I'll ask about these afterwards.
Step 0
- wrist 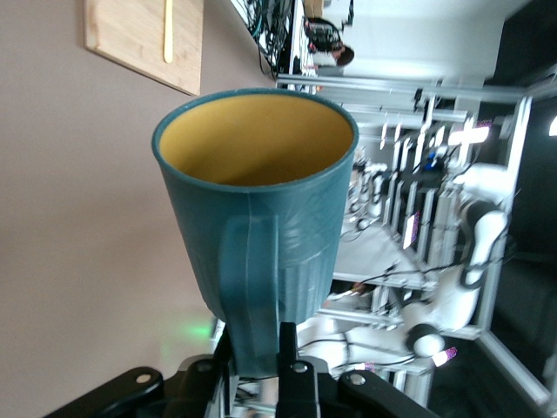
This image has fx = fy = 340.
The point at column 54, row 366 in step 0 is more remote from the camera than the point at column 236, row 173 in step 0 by 10 inches.
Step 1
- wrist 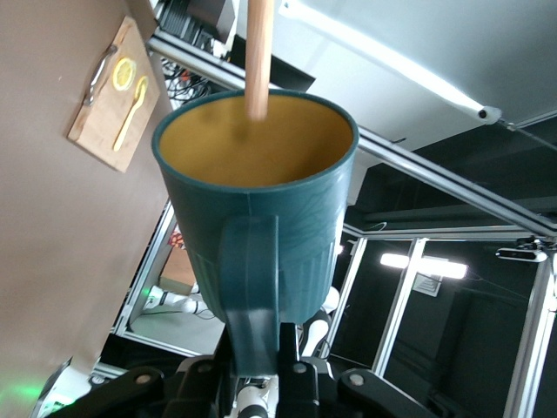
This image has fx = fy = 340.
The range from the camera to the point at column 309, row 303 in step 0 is 6 inches.
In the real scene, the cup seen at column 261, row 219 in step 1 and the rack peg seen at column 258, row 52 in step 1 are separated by 3 inches, point to point.
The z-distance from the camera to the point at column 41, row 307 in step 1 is 29 inches.
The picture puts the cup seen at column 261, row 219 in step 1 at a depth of 4 inches.
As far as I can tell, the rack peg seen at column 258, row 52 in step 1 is 5 inches from the camera.
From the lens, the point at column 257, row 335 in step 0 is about 5 inches away.
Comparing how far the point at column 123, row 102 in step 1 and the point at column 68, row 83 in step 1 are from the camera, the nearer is the point at column 68, row 83 in step 1.
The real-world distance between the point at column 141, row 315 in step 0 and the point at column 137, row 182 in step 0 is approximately 10 inches.
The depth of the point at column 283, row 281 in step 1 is 5 inches.
